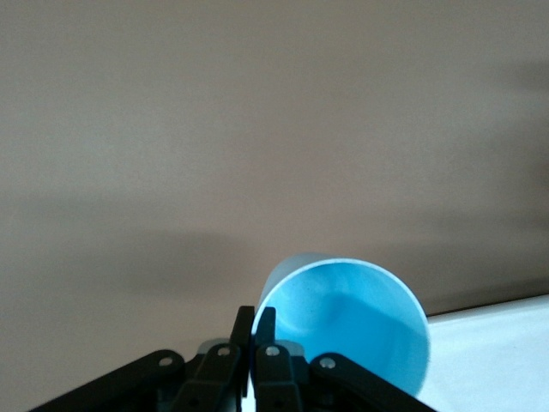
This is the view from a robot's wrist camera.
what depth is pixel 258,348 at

12.1 centimetres

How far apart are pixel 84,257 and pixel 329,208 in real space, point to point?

29.1 centimetres

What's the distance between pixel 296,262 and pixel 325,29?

29.3 centimetres

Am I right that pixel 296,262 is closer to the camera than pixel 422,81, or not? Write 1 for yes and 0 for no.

1

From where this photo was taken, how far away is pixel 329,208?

37.3 centimetres

